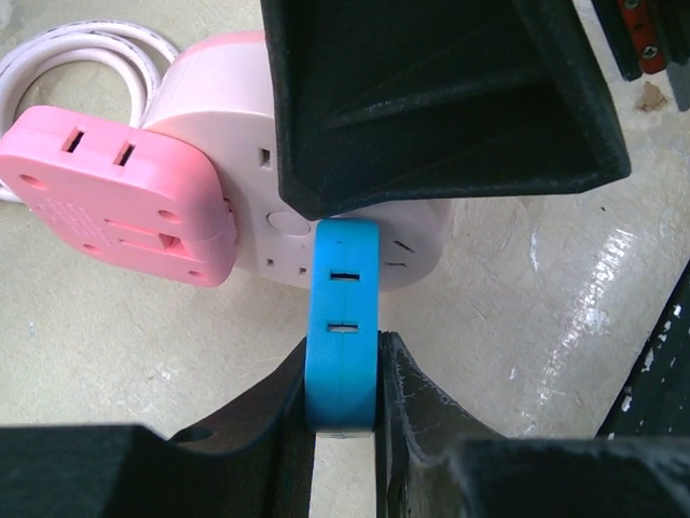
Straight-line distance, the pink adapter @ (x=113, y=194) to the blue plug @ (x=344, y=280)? About 6.1 cm.
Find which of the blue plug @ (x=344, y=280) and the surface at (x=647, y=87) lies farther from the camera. The surface at (x=647, y=87).
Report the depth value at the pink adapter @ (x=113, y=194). About 11.9 cm.
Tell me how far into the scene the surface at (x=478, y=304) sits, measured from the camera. About 20.2 cm.
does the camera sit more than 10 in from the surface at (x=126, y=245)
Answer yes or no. No.
